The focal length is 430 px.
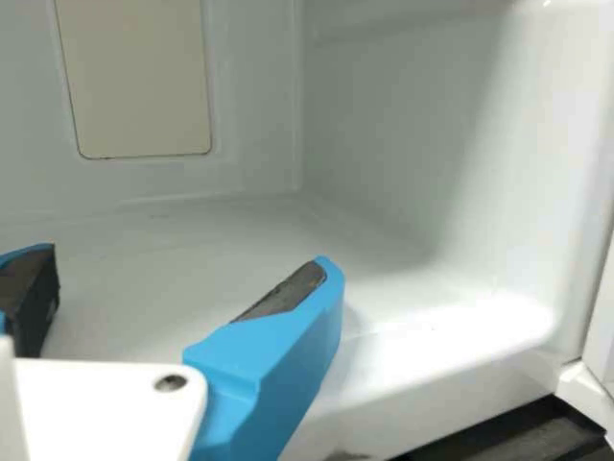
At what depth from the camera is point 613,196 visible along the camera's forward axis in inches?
5.60
